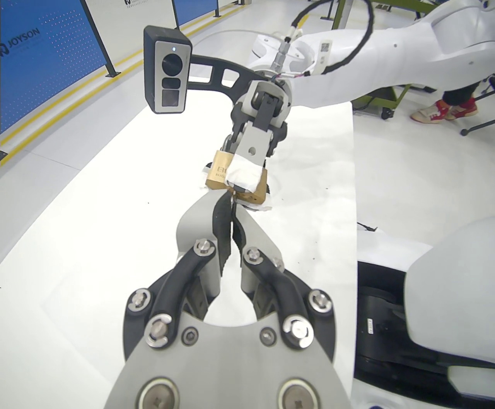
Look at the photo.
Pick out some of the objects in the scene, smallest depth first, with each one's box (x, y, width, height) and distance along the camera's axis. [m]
- green metal cart: [332, 0, 106, 120]; 1.442 m
- blue partition panel: [174, 0, 43, 26]; 2.589 m

